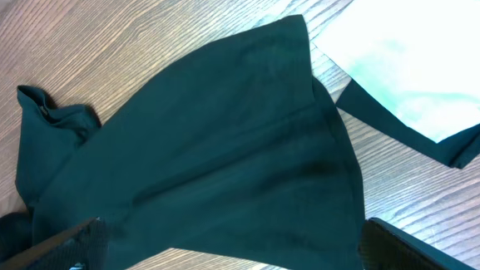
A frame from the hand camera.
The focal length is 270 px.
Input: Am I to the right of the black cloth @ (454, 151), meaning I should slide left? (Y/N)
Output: N
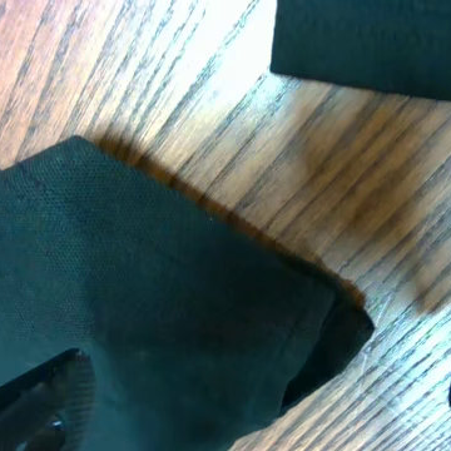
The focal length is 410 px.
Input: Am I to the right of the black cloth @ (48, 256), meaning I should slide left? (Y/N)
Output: Y
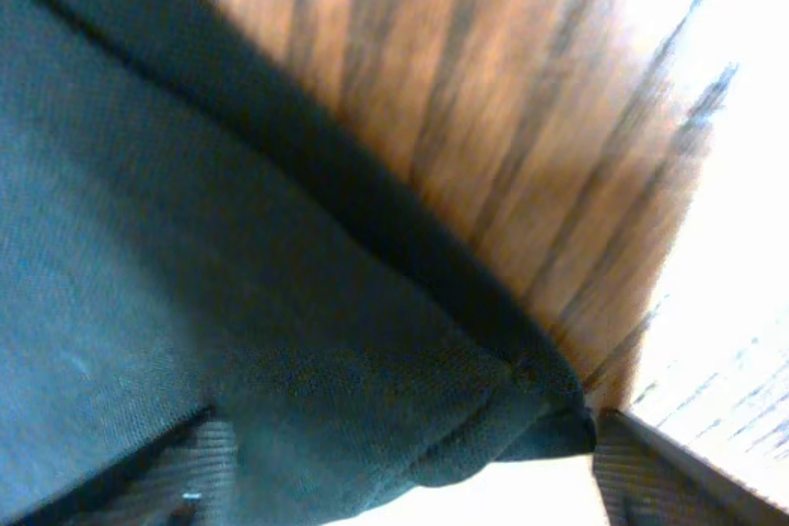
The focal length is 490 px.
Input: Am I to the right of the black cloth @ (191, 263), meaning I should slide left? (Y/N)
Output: Y
